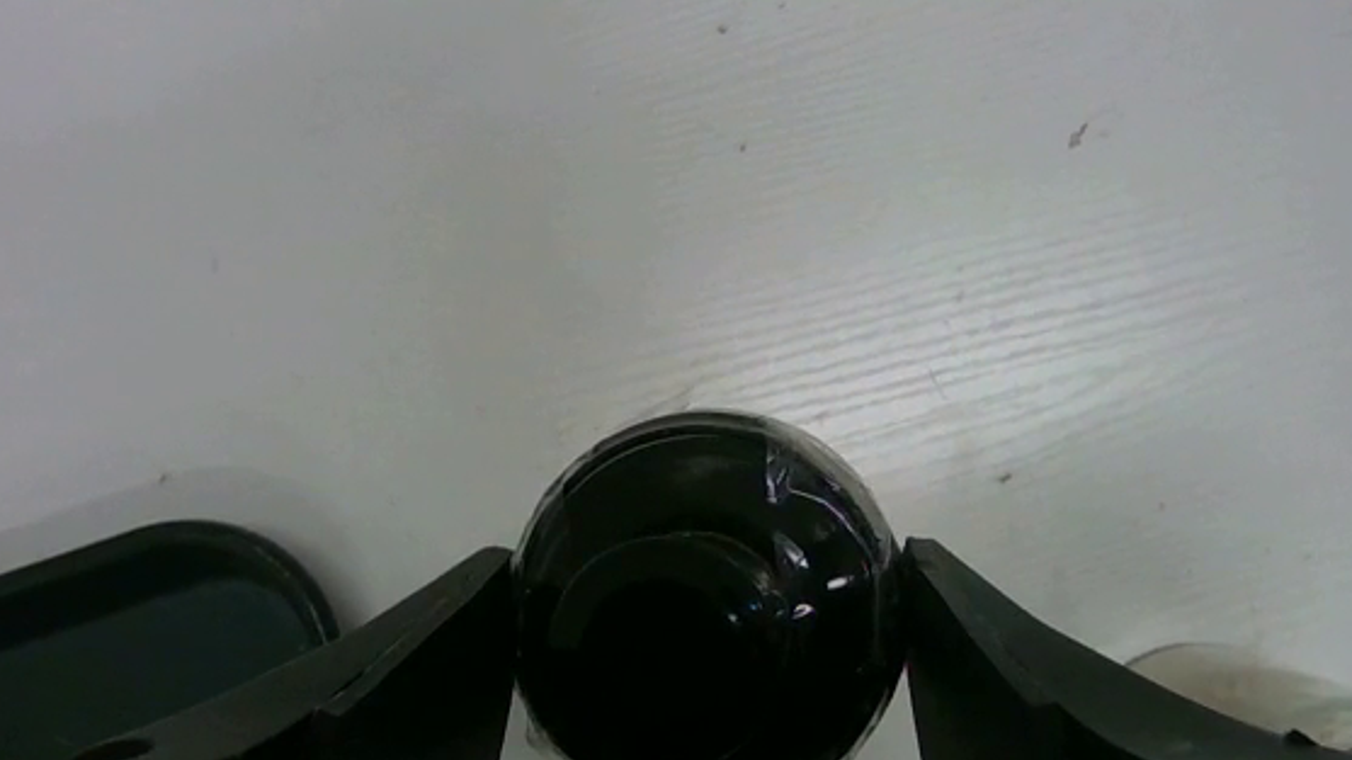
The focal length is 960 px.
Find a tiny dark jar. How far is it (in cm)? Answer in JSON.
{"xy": [714, 634], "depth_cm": 11.6}
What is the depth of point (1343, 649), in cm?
23.9
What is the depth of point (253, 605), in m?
0.245
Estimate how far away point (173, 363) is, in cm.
25.1
